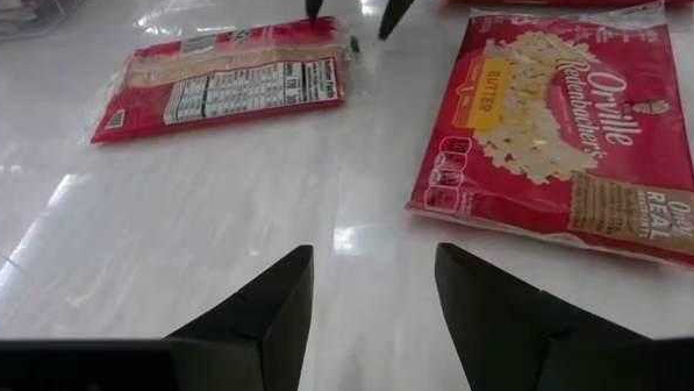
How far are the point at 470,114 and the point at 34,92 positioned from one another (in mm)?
324

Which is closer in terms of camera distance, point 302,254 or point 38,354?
point 38,354

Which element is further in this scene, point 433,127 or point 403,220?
point 433,127

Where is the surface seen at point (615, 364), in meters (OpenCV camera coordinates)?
(0.032, 0.020, 0.045)

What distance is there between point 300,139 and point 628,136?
15.5 centimetres

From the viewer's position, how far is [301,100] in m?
0.21

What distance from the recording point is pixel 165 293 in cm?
16.0

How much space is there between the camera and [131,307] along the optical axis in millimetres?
158

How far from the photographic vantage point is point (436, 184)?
16.1 centimetres

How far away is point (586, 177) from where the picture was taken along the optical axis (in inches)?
5.95

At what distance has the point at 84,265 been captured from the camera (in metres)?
0.17

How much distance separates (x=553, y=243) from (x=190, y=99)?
8.39 inches

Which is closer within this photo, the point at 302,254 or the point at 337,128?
the point at 302,254

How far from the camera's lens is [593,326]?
61mm

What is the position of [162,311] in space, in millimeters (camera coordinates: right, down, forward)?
(-78, 49, 155)

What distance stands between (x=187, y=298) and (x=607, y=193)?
17.4cm

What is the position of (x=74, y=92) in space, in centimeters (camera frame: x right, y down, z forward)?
(-20.5, -7.7, 27.8)

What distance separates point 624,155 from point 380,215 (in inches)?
4.09

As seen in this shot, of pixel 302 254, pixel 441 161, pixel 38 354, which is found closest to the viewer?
pixel 38 354

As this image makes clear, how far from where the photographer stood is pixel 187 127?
8.89 inches

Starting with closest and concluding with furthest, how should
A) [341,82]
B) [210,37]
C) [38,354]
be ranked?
[38,354] → [341,82] → [210,37]

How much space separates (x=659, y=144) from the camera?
15.8 cm

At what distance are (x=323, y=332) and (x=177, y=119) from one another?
0.519 ft
